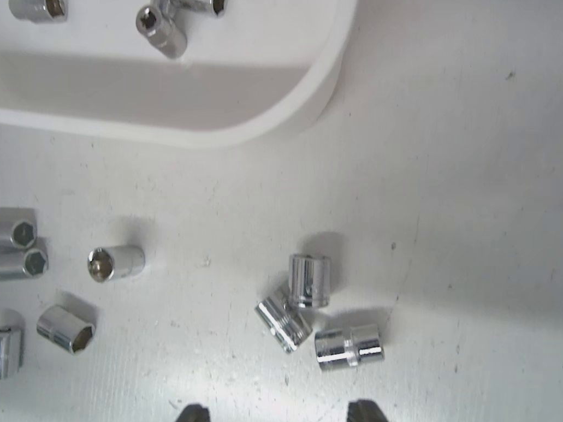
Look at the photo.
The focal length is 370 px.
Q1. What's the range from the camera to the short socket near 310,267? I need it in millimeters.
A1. ~165 mm

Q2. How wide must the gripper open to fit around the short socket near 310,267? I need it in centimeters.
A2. ~1.9 cm

